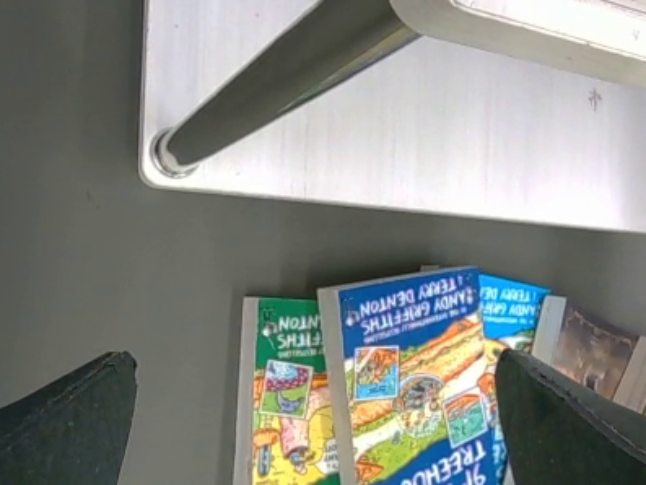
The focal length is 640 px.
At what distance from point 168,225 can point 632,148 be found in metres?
0.407

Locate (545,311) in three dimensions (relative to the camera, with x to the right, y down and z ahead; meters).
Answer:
(0.199, 0.062, 0.568)

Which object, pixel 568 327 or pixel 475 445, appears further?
pixel 568 327

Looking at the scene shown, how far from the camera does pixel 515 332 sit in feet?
1.821

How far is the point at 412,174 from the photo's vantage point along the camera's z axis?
463 mm

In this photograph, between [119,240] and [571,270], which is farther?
[571,270]

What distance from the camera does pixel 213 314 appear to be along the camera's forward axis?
0.457 metres

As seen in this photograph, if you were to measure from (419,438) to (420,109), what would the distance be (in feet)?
0.802

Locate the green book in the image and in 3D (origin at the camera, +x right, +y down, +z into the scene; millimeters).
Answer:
(287,446), at (-26, 149, 453)

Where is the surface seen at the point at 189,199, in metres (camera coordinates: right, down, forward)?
(-0.095, -0.030, 0.453)

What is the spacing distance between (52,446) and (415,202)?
38.4cm

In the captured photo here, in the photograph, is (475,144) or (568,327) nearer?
(475,144)

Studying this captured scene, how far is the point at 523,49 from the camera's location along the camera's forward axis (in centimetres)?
14.6

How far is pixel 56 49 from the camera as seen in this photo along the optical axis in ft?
1.371

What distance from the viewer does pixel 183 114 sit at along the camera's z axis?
39.0 cm

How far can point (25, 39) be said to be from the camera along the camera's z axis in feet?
1.344

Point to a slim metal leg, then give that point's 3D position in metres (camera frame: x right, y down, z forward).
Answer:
(287,72), at (-0.012, -0.056, 0.214)

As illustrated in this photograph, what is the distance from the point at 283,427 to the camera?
0.452 meters

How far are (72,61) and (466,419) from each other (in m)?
0.388
